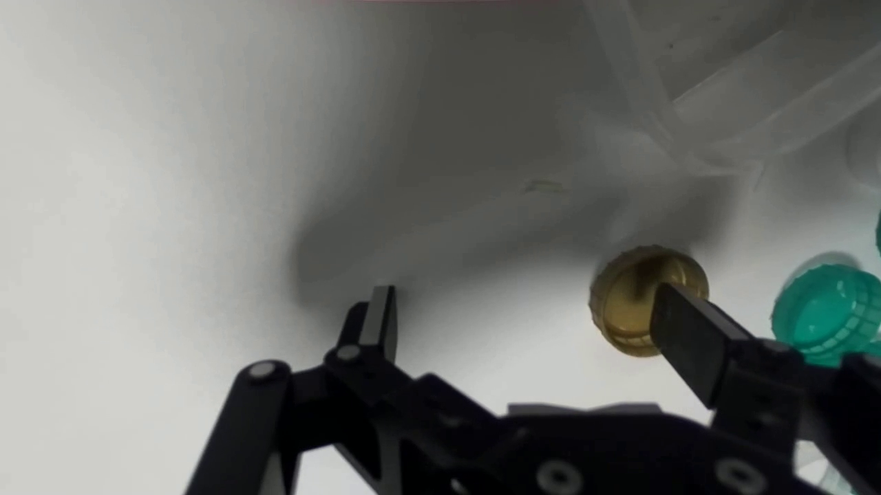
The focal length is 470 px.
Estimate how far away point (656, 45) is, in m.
0.144
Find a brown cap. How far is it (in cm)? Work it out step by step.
Position in the image: (625, 303)
Opposite edges: (606, 339), (681, 252)
Span in pixels = √((681 − 606)² + (339 − 252)²) = 115 px
Physical span ≈ 4.0 cm
Distance from the camera = focal length × physical span / span in pixels = 470 × 4.0 / 115 = 16.3 cm
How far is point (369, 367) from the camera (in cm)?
10.8
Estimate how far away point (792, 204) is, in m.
0.170
